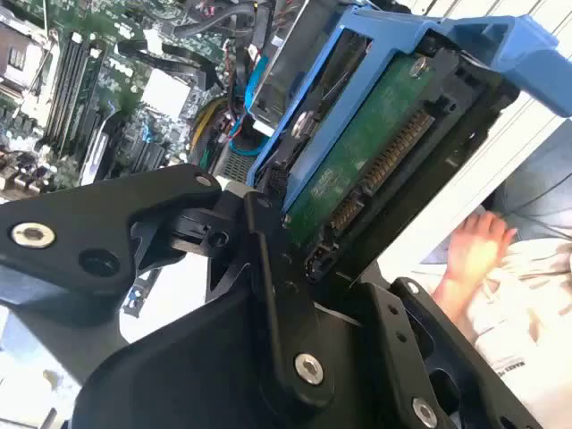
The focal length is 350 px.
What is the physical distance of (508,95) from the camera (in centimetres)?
7.8

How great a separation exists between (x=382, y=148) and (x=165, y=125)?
0.387 meters

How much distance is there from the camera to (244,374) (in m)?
0.065

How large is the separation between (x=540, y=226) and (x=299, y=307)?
0.834m

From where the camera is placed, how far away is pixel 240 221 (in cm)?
10.6

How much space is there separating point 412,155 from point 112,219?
7.3 centimetres

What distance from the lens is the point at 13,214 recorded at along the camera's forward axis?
0.213 feet

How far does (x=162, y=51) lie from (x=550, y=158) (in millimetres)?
714

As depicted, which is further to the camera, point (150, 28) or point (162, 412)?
point (150, 28)

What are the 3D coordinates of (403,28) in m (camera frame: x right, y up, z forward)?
(0.034, 0.054, 0.101)

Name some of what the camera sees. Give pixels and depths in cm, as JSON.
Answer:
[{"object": "disk", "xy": [357, 160], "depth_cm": 10.1}]

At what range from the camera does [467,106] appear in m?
0.082

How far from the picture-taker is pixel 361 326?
94 millimetres

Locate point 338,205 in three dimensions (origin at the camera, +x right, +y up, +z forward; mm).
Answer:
(15, 3, 102)

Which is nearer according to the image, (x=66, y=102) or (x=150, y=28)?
(x=150, y=28)

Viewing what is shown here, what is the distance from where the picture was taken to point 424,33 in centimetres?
9.2

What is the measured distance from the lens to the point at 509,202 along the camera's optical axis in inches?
28.88

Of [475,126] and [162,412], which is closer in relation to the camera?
[162,412]
